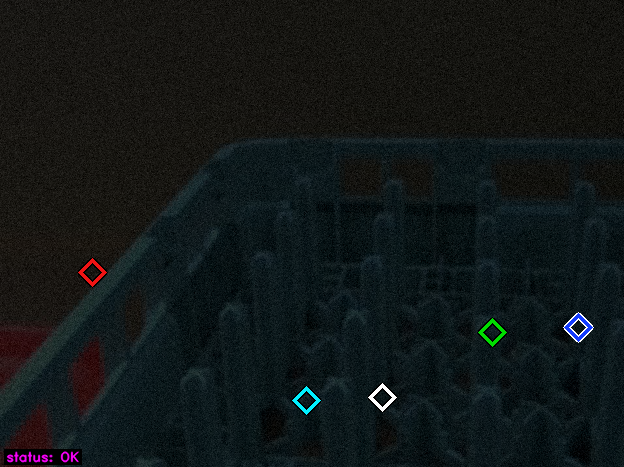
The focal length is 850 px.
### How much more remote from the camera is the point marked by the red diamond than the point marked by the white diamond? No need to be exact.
19 centimeters.

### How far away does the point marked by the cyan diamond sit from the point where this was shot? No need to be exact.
40 centimeters.

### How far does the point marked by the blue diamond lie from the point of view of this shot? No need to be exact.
47 centimeters.

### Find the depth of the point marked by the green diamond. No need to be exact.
43 centimeters.

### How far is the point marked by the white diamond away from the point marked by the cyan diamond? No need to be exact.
5 centimeters.

